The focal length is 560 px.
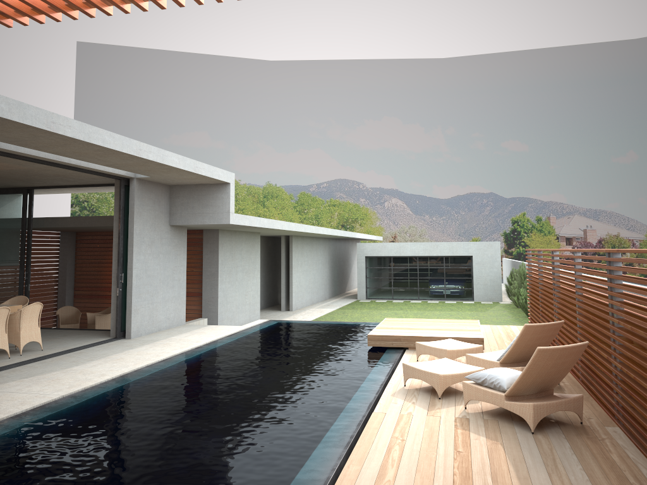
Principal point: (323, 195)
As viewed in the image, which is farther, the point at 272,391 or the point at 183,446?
the point at 272,391

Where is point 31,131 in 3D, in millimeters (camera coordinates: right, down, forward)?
(-3684, -809, 7055)

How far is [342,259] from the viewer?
3145cm

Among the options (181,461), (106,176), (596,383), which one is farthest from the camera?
(106,176)

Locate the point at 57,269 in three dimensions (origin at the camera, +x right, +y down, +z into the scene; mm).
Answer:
(-7962, 2204, 16693)

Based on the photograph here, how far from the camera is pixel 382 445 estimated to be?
5.02 meters

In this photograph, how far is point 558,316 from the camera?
873 centimetres

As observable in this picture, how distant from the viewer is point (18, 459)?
4.77 meters

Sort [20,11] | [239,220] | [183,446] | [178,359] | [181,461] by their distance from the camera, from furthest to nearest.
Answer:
1. [239,220]
2. [178,359]
3. [183,446]
4. [181,461]
5. [20,11]

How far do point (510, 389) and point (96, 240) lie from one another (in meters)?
14.1

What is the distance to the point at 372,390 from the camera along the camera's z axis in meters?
7.00

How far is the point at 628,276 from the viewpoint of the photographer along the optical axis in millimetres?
5340

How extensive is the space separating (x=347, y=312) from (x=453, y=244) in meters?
7.53

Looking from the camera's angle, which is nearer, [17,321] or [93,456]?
[93,456]

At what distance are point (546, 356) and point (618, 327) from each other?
32.9 inches

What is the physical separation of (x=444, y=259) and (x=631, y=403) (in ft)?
71.9

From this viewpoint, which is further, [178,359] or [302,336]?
[302,336]

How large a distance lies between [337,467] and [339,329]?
785 cm

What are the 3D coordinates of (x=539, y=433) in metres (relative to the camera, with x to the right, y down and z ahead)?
(2.05, 2.26, 5.31)

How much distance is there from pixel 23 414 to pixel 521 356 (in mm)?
5968

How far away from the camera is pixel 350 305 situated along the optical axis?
24596 mm

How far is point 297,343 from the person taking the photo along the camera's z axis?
1055 centimetres

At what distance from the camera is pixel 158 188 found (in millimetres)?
12423
